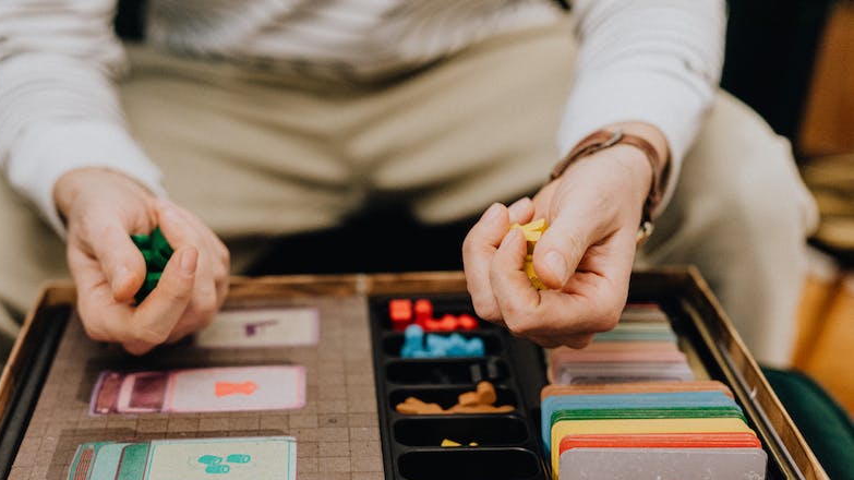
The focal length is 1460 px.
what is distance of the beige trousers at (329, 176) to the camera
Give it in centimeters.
95.1
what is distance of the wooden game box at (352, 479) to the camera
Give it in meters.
0.636
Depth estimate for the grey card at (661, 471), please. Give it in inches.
24.6
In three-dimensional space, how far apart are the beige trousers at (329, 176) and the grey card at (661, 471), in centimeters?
39.2
